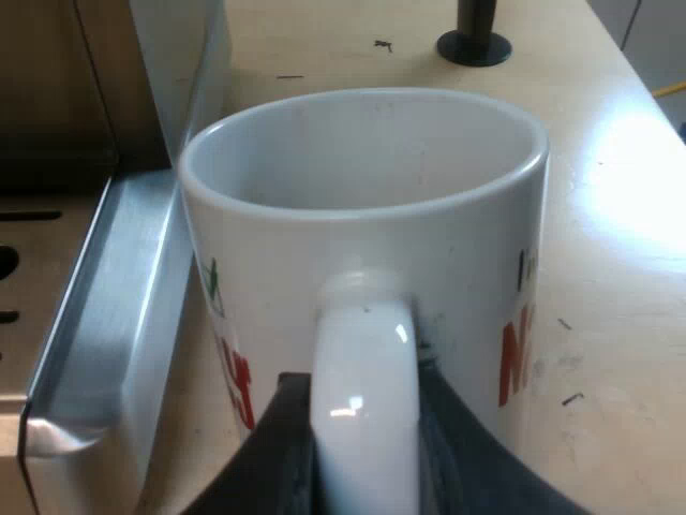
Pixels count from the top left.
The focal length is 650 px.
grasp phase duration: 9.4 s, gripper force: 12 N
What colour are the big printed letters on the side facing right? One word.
Red
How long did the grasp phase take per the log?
The grasp phase took 9.4 s.
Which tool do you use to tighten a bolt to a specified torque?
A torque wrench
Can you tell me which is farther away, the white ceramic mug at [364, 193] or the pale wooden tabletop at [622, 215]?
Probably the pale wooden tabletop.
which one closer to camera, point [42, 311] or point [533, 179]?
That would be point [533, 179].
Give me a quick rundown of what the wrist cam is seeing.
A white mug with printed lettering sits on a pale tabletop, with its handle toward the camera and dark gripper fingers around the handle. A brushed metal machine with a slotted tray is on the left. A few small dark bits are scattered on the table, and a short dark post with a round base stands at the back.
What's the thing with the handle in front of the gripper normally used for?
It's normally used for drinking hot drinks like coffee or tea.
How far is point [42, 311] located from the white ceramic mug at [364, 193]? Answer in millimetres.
Around 109 millimeters.
